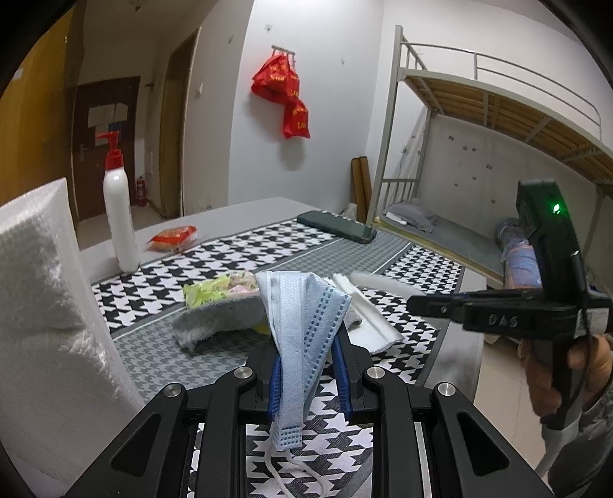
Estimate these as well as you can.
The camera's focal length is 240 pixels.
Seen from the camera, the point at <318, 330> lies at a depth of 10.4 centimetres.
Seen from the camera, the point at <378, 412> lies at a depth of 6.1 centimetres.
The point at <178, 133> and the point at <334, 225> differ in depth, and the closer of them is the point at <334, 225>.
Comparing the point at <148, 175> and the point at <160, 178>, the more distant object is the point at <148, 175>.
From where the picture was taken, the point at <396, 313> is about 27.0 centimetres away.
